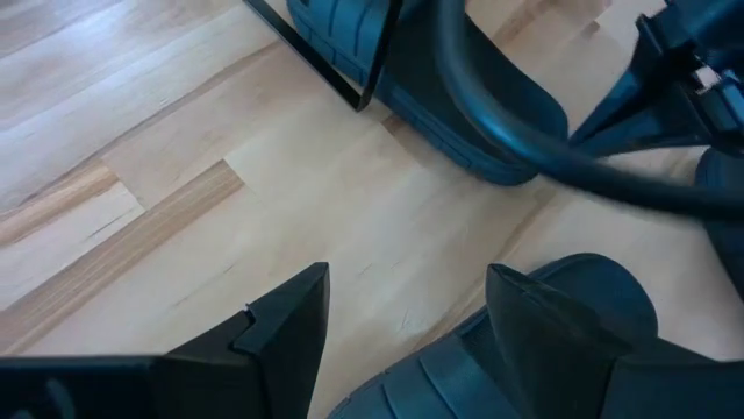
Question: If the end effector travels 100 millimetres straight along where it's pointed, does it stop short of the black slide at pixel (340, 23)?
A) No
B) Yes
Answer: B

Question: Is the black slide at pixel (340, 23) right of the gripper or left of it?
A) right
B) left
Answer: B

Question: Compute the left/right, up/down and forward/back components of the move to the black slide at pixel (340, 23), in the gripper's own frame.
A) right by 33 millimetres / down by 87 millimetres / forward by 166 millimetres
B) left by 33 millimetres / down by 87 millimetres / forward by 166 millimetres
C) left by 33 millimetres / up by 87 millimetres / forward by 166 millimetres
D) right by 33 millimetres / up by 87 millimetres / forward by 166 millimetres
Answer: C

